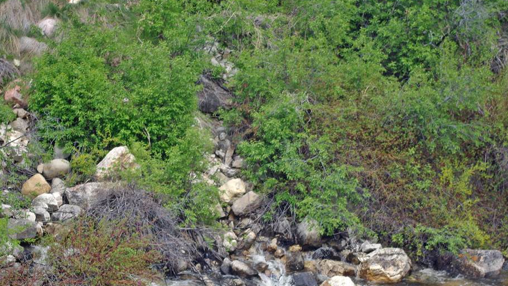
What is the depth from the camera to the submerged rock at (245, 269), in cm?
975.0
